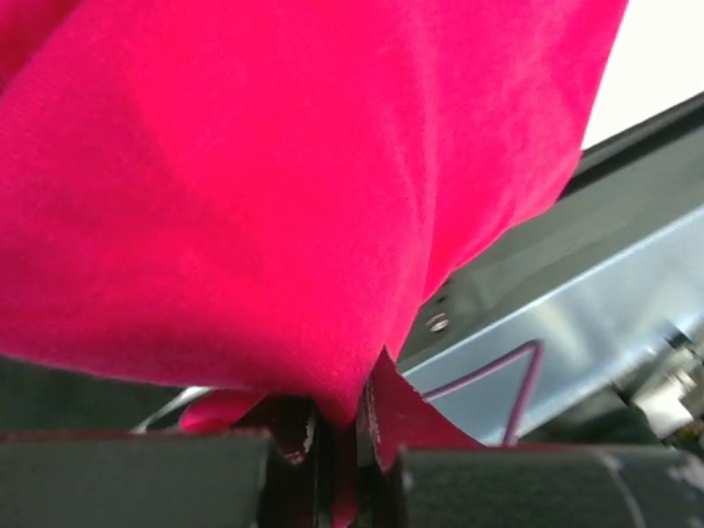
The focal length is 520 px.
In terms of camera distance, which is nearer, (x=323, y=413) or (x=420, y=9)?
(x=323, y=413)

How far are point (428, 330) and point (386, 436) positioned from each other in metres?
0.28

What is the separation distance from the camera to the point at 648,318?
1.975ft

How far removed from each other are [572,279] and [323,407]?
36.8 centimetres

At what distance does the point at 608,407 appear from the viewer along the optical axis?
0.89 m

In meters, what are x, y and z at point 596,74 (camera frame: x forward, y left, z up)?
(0.221, -0.105, 0.082)

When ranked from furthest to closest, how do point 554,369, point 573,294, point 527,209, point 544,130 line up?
1. point 554,369
2. point 573,294
3. point 527,209
4. point 544,130

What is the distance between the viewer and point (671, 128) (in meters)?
0.32

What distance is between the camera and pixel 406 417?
83 millimetres

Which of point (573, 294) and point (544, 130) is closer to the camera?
point (544, 130)

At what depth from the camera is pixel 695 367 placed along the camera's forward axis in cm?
87.4

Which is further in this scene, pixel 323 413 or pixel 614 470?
pixel 323 413

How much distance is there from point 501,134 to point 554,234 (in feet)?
0.52

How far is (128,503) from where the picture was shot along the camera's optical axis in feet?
0.10

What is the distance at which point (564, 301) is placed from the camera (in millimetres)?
438

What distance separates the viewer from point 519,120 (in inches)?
8.24

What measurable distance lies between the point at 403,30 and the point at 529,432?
0.74 meters

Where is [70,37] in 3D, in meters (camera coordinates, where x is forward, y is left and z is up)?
(0.099, 0.054, 0.044)

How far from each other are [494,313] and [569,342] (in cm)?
19.3

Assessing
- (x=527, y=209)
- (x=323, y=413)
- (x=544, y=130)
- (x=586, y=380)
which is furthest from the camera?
(x=586, y=380)

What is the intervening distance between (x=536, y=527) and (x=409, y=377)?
37.9 centimetres

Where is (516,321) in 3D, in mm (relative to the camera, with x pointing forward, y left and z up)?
(420, -135, -47)

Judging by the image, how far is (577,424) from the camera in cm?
86.6
